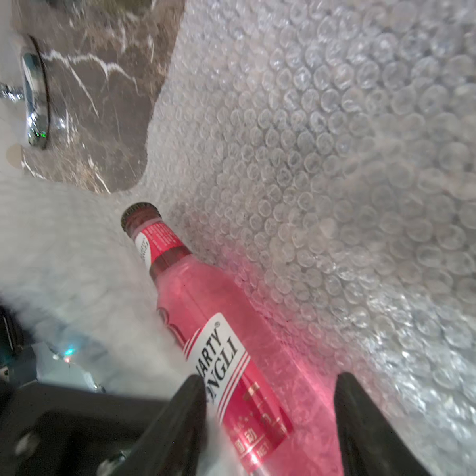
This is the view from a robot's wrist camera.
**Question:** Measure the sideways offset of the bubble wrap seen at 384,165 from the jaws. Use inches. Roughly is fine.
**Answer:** right 2 inches

